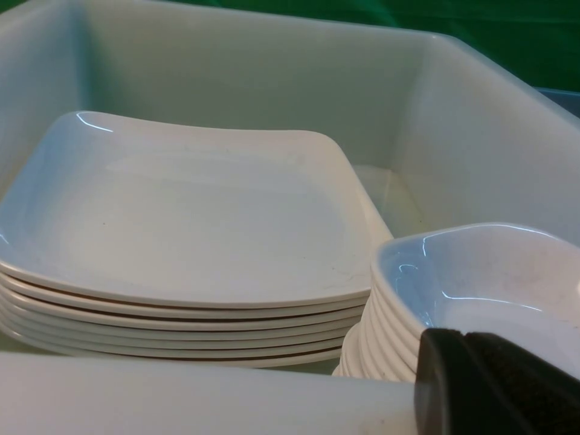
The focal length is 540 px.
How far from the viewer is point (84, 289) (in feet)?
0.877

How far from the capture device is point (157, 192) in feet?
1.201

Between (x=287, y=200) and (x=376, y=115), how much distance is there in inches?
8.58

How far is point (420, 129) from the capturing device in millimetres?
516

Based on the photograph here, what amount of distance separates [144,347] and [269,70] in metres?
0.333

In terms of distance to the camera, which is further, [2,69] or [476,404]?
[2,69]

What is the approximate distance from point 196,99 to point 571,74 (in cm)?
46.0

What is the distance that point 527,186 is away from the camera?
0.342 meters

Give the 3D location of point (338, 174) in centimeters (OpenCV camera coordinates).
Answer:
(3.6, -3.2, 40.6)

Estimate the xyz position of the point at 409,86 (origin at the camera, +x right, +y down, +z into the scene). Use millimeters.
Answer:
(117, -129, 546)

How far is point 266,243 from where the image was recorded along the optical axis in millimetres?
334

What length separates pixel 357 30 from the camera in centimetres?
52.3

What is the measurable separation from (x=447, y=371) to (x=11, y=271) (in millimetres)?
238

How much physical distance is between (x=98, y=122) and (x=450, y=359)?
1.241ft

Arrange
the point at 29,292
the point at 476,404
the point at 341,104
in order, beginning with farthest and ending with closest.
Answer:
the point at 341,104 > the point at 29,292 > the point at 476,404

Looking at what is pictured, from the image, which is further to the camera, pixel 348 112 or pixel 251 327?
pixel 348 112

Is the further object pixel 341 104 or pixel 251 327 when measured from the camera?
pixel 341 104

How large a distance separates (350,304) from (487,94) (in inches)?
8.24

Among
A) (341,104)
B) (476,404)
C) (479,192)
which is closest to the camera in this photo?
(476,404)

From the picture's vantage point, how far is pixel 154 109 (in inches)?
21.54

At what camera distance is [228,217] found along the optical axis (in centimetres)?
35.2

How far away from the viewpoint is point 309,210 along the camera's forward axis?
374mm

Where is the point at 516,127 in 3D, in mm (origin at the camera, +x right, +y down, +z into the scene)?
(147, -59, 366)
